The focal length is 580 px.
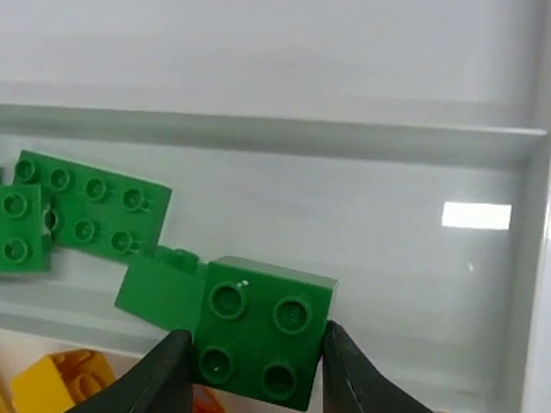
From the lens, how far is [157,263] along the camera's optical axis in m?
0.182

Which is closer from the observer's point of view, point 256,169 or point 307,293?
point 307,293

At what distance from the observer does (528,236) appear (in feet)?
0.571

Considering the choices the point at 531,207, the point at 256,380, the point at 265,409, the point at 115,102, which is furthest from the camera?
the point at 115,102

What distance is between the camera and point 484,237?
188 mm

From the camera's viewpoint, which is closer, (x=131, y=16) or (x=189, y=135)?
(x=189, y=135)

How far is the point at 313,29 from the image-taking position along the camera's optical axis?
0.703 ft

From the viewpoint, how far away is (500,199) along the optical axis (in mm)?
189

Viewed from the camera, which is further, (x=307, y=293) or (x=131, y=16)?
(x=131, y=16)

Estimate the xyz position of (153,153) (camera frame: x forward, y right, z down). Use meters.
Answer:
(0.223, -0.047, -0.020)

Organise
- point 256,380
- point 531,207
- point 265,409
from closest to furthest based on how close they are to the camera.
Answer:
point 256,380, point 531,207, point 265,409

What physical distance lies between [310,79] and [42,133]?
110 mm

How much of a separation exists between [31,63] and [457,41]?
16.8cm

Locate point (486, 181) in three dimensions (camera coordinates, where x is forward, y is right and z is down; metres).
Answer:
(0.191, 0.070, -0.008)

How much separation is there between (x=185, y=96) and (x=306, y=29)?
0.167 feet

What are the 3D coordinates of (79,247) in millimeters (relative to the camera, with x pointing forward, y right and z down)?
(213, -73, 16)

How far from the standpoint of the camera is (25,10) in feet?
0.812

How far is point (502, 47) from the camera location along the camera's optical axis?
196 millimetres

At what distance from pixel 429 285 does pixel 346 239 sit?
32 millimetres

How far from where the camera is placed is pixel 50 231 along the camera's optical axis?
21.2cm

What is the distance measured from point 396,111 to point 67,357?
0.143 m

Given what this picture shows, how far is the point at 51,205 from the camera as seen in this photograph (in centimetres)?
21.5

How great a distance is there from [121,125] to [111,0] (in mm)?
59
